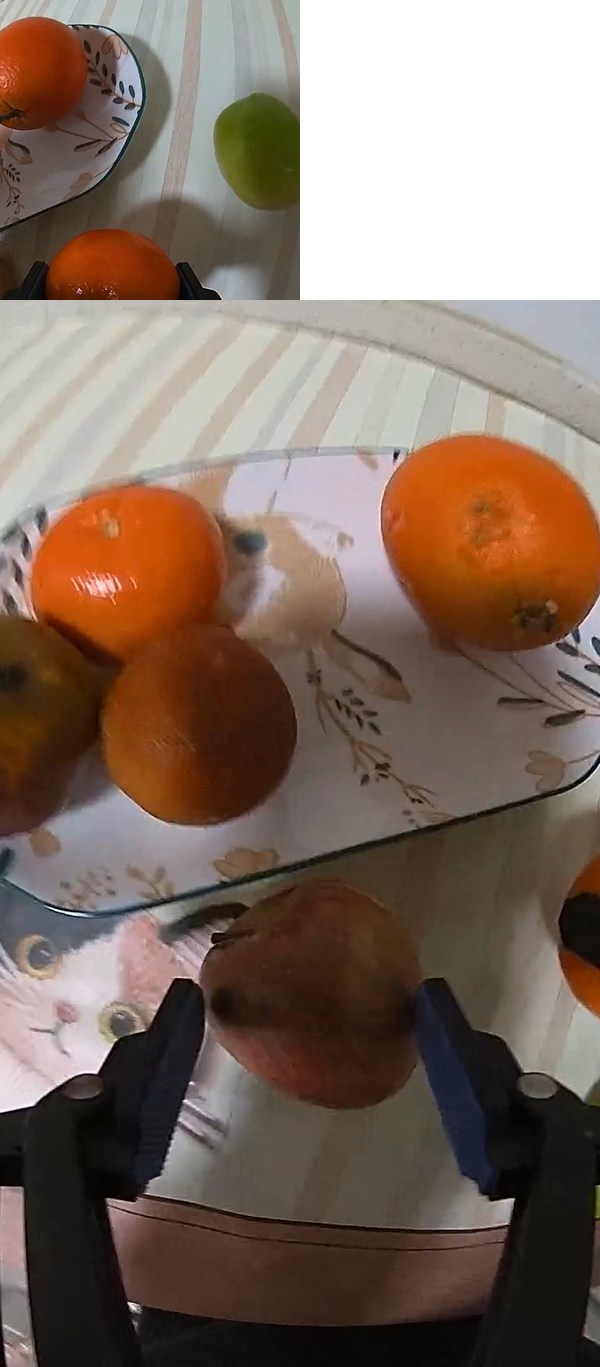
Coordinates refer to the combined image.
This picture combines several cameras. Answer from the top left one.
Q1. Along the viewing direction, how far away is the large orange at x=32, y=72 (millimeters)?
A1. The large orange at x=32, y=72 sits about 120 millimeters away.

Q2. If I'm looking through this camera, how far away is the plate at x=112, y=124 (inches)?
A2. That's 6.4 inches.

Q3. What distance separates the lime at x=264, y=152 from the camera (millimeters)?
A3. It's about 107 millimeters away.

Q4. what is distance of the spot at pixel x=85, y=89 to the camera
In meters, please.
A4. I'd estimate 0.184 meters.

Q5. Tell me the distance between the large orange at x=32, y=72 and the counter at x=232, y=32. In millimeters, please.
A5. Close to 161 millimeters.

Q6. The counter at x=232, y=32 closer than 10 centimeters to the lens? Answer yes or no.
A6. no

